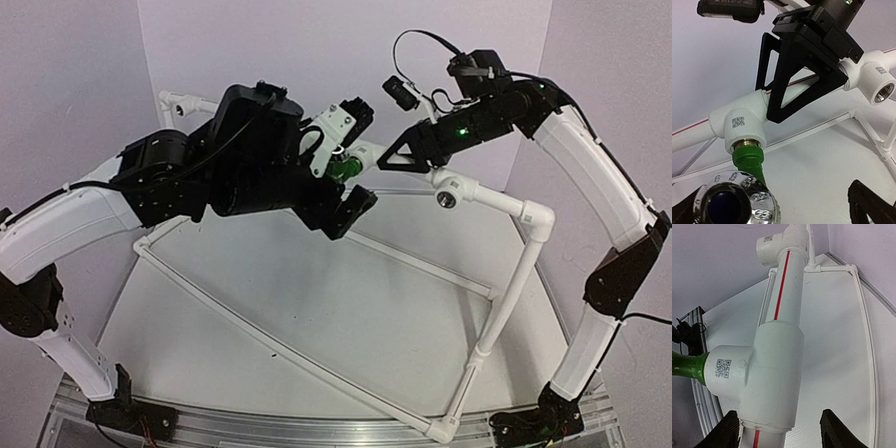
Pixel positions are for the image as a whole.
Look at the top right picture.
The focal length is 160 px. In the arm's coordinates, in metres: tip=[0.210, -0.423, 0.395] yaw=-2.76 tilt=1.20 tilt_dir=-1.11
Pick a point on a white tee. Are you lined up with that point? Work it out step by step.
White tee: at (740, 122)
Going straight down, the gripper lands at: (811, 218)
Offset right in the picture ≈ -0.039 m
Offset up in the picture ≈ 0.056 m
Picture right, in the arm's axes = (cos(yaw), sin(yaw)) = (cos(-2.76), sin(-2.76)) = (-0.928, -0.372)
Picture up, in the arm's axes = (-sin(yaw), cos(yaw)) = (0.372, -0.928)
Move = offset right · picture right + offset up · picture up = -0.039 · (-0.928, -0.372) + 0.056 · (0.372, -0.928) = (0.057, -0.037) m
Target = tip + move = (0.210, -0.423) + (0.057, -0.037) = (0.267, -0.460) m
Length of the move = √(0.057² + (-0.037)²) = 0.068 m
Lined up (within 0.02 m)? 0.068 ≥ 0.02, so no
